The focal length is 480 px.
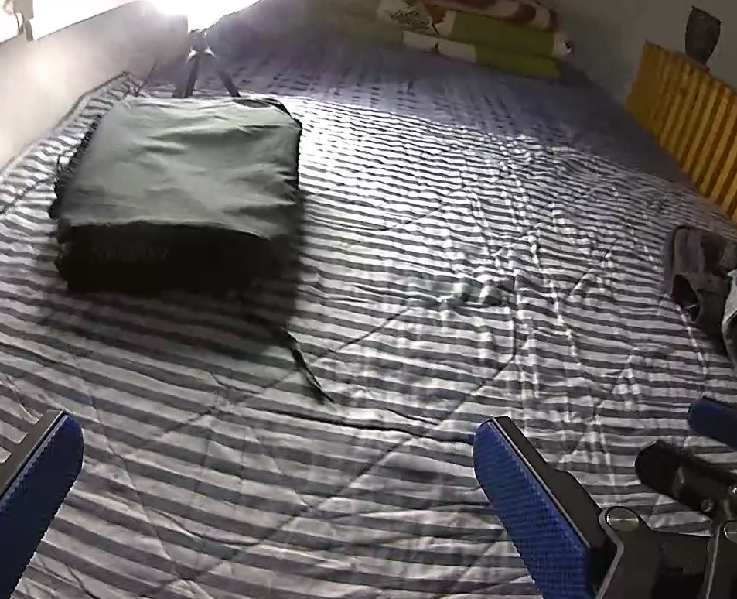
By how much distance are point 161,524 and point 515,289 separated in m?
0.430

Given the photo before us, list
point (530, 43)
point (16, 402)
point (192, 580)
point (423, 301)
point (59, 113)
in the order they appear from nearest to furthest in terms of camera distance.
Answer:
point (192, 580) → point (16, 402) → point (423, 301) → point (59, 113) → point (530, 43)

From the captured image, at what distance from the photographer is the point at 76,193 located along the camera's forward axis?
1.317 ft

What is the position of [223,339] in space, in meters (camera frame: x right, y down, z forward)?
(-0.127, 0.036, 0.406)

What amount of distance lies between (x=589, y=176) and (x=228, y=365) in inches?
30.04

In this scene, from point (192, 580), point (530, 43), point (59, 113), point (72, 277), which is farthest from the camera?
point (530, 43)

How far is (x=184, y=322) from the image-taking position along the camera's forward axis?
16.12 inches

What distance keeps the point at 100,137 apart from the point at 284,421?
0.379 meters

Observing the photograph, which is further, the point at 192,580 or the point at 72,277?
the point at 72,277

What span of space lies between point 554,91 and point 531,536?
1.532 m

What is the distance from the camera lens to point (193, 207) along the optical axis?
42.0 cm

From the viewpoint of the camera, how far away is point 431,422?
0.387 metres

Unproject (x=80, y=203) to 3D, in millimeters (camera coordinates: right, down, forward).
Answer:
(-275, -92, 394)

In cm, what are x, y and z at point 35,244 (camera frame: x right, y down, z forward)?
(-37.2, -6.0, 44.0)

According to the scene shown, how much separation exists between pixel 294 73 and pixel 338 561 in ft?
3.308

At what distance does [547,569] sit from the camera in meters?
0.081

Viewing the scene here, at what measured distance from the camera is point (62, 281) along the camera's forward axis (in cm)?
41.1

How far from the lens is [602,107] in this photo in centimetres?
134.6

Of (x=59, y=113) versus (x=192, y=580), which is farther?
(x=59, y=113)

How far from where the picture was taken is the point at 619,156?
0.990 metres

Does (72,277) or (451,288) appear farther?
(451,288)

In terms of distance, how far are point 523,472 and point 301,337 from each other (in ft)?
1.127

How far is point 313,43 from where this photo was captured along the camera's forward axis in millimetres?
1235
